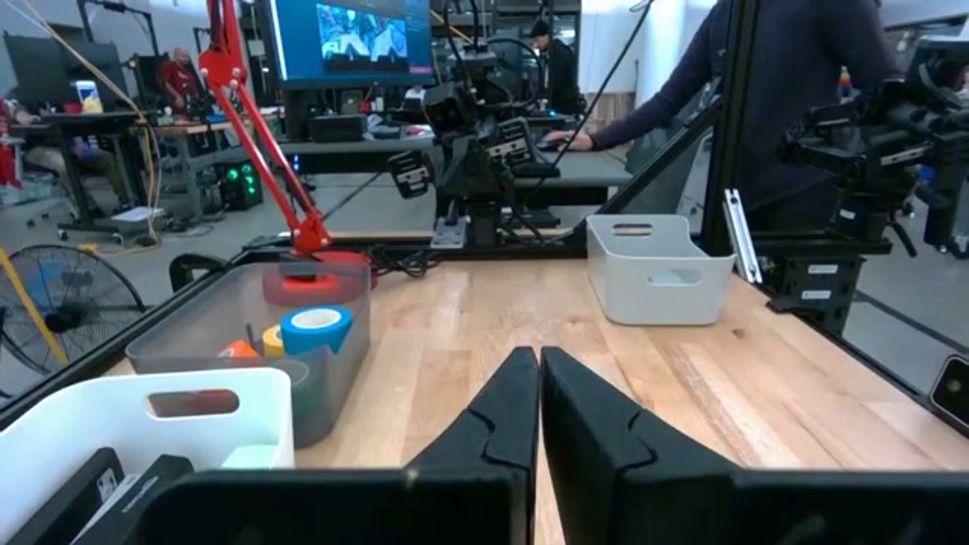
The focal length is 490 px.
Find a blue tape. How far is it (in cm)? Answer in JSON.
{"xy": [314, 327], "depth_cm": 42.5}
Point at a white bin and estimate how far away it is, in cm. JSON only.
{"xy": [657, 280], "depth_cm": 52.6}
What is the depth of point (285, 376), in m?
0.300
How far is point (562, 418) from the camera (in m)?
0.085
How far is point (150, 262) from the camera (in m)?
3.268
